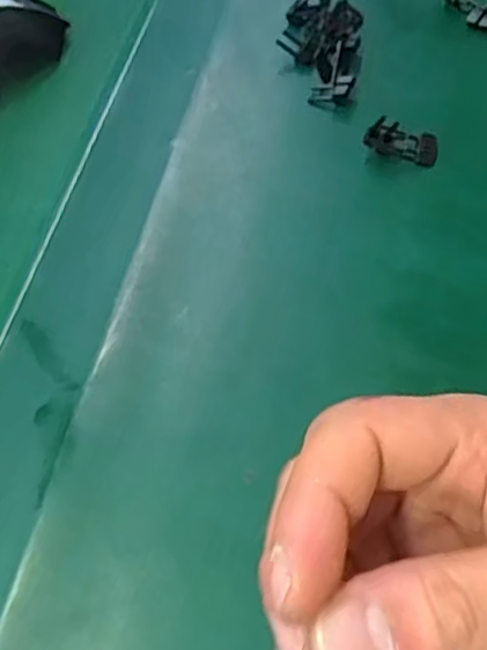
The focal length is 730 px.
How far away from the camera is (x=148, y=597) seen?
0.972 feet

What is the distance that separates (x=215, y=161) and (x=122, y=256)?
0.270 ft

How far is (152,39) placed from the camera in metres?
0.461

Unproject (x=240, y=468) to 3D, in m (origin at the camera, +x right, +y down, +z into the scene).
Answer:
(-0.002, 0.064, 0.325)

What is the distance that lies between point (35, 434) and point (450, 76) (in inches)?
12.87

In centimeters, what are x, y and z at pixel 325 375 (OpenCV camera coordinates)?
(3.9, 2.4, 34.4)

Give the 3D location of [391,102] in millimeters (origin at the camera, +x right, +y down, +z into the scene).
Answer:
(92, -138, 444)

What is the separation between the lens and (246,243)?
0.391 m

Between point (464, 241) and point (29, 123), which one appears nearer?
point (464, 241)

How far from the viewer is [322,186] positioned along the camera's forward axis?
1.352ft

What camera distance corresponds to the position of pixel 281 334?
14.14 inches

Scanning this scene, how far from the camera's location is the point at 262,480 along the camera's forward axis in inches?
12.64

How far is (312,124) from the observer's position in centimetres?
43.8

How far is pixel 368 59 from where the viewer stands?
0.462m

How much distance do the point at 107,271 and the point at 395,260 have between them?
0.504 feet

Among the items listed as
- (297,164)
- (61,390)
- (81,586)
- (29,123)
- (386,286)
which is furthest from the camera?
(29,123)

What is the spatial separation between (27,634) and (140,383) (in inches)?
4.51

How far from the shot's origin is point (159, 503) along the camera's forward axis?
0.316 meters

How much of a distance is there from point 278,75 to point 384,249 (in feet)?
0.490

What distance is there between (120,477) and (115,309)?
0.088 metres

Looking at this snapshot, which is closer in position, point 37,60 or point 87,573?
point 87,573

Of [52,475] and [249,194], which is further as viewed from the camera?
[249,194]

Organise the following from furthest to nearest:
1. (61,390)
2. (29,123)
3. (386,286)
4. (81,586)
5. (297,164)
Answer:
(29,123) → (297,164) → (386,286) → (61,390) → (81,586)
